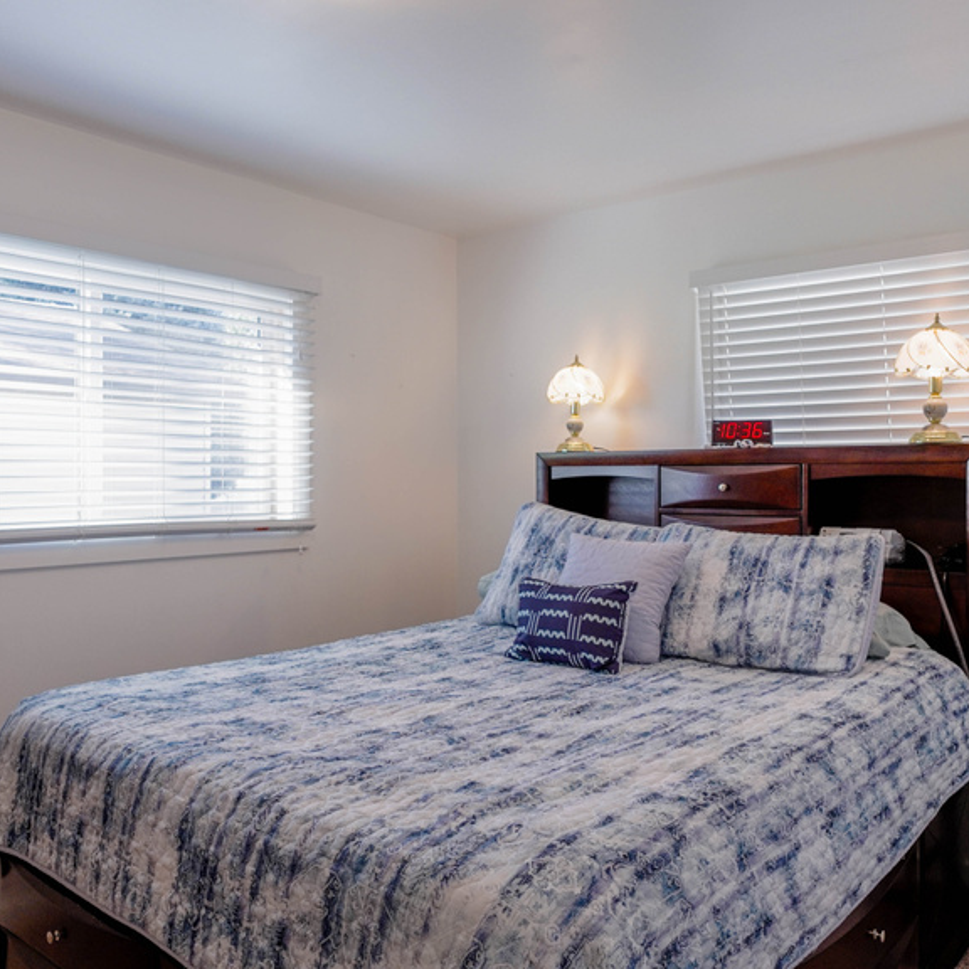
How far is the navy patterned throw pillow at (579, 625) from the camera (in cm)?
258.2
